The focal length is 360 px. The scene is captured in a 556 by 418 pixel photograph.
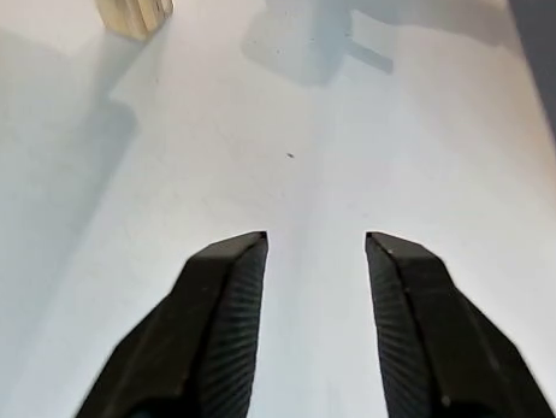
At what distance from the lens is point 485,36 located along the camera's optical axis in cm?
27.5

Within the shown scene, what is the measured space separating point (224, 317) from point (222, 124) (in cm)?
13.5

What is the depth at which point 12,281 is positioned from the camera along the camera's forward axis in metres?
0.134

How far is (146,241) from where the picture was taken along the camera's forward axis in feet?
0.486

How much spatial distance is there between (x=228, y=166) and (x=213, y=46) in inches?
3.25

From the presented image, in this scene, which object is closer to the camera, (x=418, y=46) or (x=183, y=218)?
(x=183, y=218)

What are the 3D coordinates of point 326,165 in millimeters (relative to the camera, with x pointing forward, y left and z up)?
(182, -25, 22)

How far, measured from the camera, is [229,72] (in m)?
0.203

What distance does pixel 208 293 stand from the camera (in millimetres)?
66

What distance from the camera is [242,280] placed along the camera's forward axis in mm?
74

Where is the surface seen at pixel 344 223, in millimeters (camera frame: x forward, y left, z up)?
(165, -31, -7)

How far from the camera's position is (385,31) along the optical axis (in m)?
0.251

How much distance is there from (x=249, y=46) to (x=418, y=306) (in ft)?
0.643

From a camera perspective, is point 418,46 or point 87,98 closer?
point 87,98

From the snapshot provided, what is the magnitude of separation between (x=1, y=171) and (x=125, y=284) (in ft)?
0.227

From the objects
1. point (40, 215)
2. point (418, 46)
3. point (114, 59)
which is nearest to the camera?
point (40, 215)

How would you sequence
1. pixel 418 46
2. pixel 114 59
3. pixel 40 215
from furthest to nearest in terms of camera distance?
1. pixel 418 46
2. pixel 114 59
3. pixel 40 215

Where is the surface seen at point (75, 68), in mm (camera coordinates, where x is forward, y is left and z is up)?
(185, 95, 67)

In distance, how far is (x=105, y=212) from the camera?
15.2 centimetres

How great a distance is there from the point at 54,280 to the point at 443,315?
0.131m

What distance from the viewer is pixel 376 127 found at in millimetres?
203

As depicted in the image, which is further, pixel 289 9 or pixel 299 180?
pixel 289 9

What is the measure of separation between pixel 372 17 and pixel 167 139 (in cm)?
17.7
